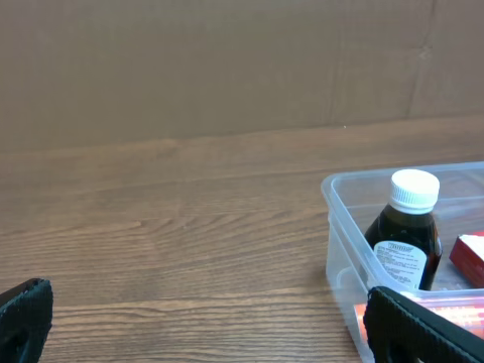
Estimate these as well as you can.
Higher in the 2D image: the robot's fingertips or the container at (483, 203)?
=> The container at (483, 203) is higher in the 2D image.
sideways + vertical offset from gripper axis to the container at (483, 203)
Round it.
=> Go 10 inches to the right and 3 inches down.
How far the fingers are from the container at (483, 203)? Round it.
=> Something like 13 inches.
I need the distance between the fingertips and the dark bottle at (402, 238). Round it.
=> 8 inches in a straight line.
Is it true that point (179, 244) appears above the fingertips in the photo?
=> Yes.
